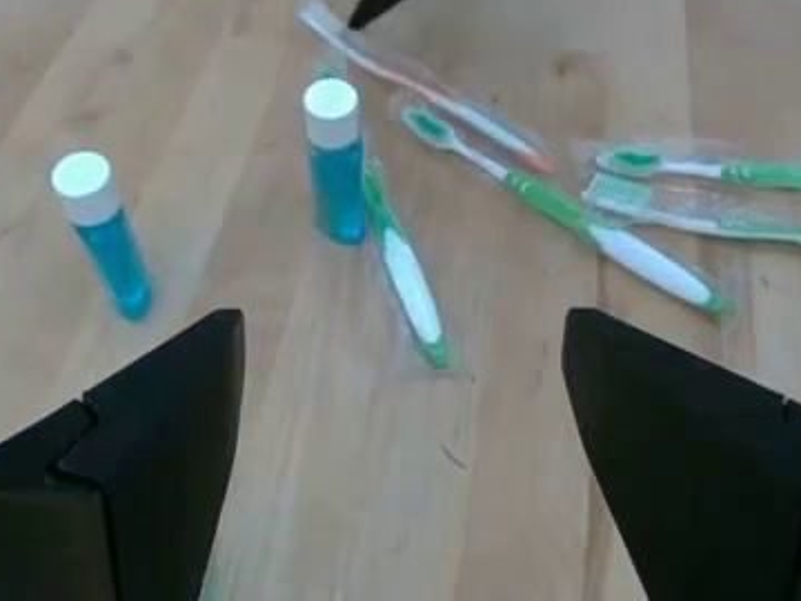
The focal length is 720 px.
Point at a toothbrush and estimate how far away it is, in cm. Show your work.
Location: (619, 243)
Edges: (402, 112), (726, 311)
Size in the image = sqrt((726 - 402)^2 + (311 - 112)^2) = 380 px
True size: about 19.1 cm
Depth = focal length * true size / size in the image = 720 * 19.1 / 380 = 36.2 cm
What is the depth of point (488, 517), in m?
0.284
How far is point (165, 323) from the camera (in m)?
0.338
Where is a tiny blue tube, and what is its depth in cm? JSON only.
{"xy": [85, 185], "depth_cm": 27.3}
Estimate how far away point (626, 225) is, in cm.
36.0
